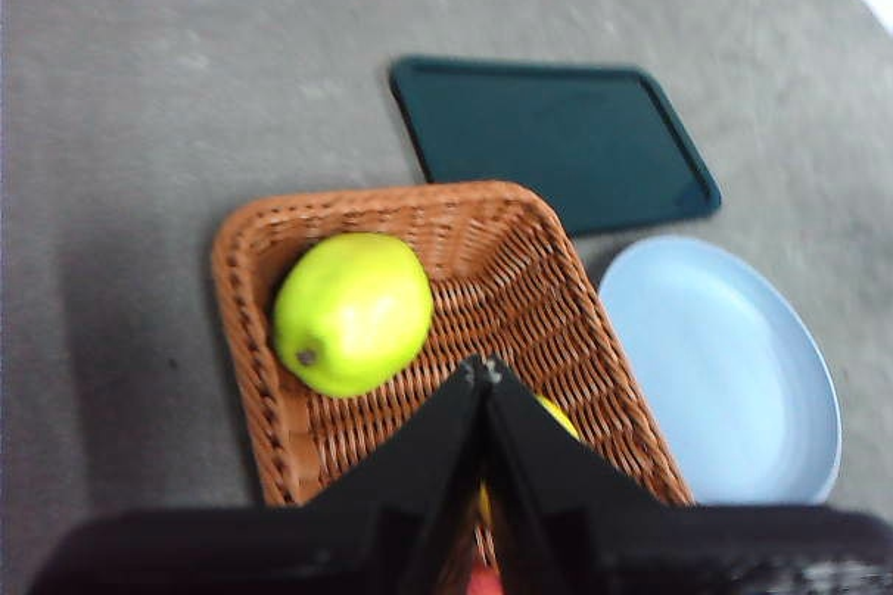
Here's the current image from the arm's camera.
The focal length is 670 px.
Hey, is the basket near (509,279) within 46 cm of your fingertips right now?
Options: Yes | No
Yes
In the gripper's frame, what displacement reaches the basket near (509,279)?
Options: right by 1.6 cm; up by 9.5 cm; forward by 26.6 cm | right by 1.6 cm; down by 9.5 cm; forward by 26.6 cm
right by 1.6 cm; down by 9.5 cm; forward by 26.6 cm
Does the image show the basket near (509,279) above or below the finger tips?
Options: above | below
above
